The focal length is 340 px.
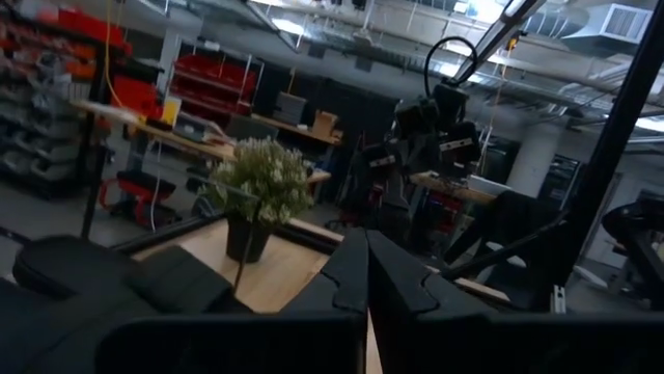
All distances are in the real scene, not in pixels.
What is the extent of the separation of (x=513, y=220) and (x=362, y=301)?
2.398 meters

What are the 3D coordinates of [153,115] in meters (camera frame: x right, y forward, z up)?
(-1.437, 2.647, 0.589)

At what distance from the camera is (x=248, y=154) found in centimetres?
57.1

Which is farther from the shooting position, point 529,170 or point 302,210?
point 529,170

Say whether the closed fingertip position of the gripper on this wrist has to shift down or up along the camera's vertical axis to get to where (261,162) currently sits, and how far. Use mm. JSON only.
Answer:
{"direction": "up", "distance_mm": 65}

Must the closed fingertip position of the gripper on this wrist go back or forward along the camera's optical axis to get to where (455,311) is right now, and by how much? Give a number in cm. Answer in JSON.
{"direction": "back", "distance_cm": 5.2}

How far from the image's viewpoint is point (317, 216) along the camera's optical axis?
4376 mm

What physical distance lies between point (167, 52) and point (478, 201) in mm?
5171

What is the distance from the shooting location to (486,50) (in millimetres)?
3506

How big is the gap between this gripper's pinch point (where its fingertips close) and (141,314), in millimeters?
214

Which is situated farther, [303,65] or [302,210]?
[303,65]

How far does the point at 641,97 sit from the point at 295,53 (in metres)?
5.167

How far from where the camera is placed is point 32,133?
260.3 centimetres

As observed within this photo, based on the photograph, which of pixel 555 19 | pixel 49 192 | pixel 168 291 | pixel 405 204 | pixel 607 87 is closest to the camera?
pixel 168 291

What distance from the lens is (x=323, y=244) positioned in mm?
799

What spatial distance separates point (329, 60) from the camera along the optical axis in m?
5.208

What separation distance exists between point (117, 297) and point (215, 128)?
2.309m

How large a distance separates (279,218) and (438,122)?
32.2cm

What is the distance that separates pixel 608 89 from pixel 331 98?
3.540m

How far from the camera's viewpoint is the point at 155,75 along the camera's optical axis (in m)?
2.986

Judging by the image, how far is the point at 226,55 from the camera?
5.149 meters

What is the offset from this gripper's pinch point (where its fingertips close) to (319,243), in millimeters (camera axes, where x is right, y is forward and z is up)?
(-46, 691, -108)

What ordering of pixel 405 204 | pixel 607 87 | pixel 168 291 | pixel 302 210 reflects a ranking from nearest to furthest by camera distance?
1. pixel 168 291
2. pixel 302 210
3. pixel 405 204
4. pixel 607 87

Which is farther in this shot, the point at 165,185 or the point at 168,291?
the point at 165,185

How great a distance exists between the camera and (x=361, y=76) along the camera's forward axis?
16.939 ft

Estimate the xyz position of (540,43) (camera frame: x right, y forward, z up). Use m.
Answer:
(2.535, 4.092, 1.808)

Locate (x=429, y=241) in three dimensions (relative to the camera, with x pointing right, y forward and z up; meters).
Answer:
(0.917, 3.245, -0.496)
